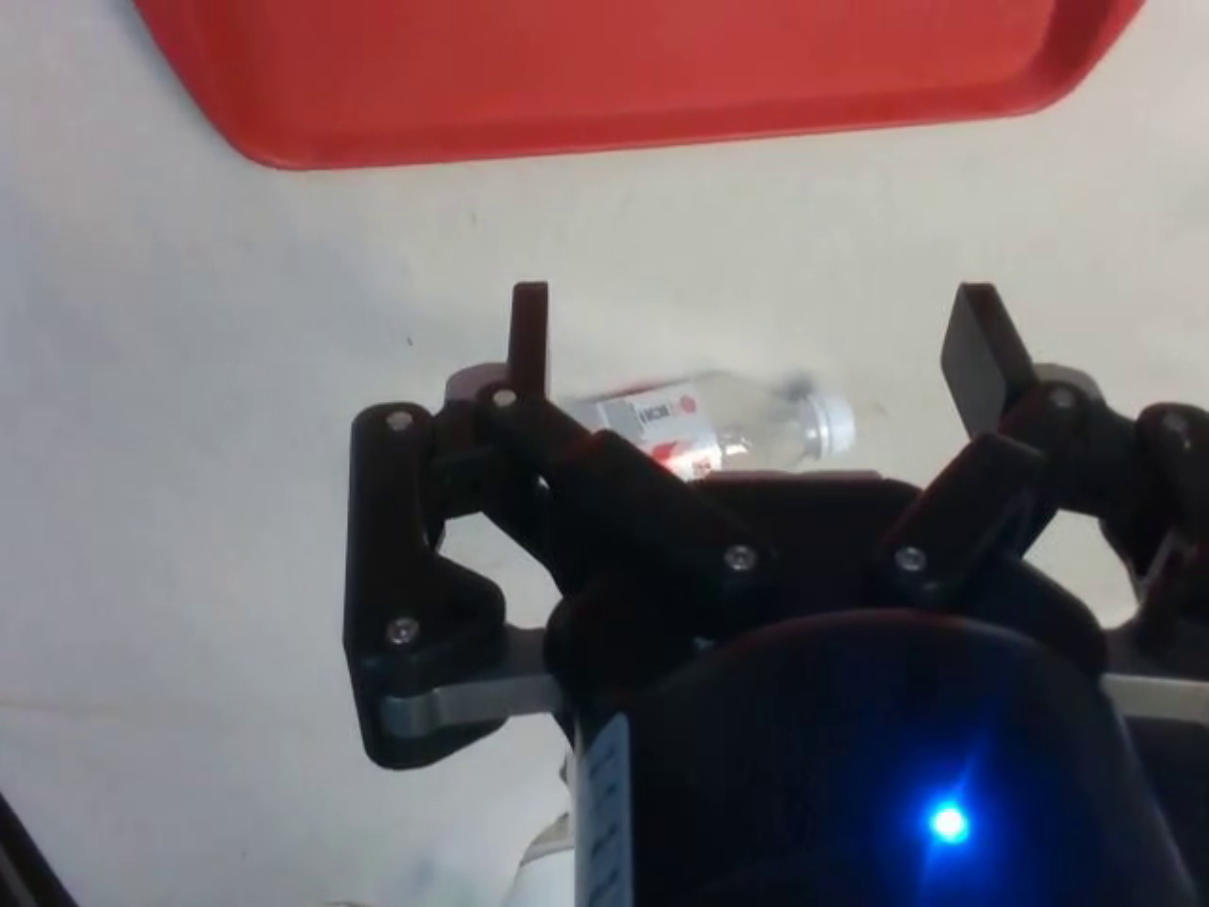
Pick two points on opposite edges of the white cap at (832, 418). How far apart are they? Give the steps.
Actual size: about 3.1 cm
Edges: (826, 391), (840, 452)
Size in the image = sqrt((840 - 826)^2 + (452 - 391)^2) = 63 px
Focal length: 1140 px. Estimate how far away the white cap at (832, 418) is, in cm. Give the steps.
Distance from the camera = focal length * actual size / size in the image = 1140 * 3.1 / 63 = 56.1 cm
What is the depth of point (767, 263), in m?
0.537
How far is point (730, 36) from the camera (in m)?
0.450
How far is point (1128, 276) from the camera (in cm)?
58.9
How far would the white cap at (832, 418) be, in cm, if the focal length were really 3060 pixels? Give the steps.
Distance from the camera = focal length * actual size / size in the image = 3060 * 3.1 / 63 = 150.6 cm
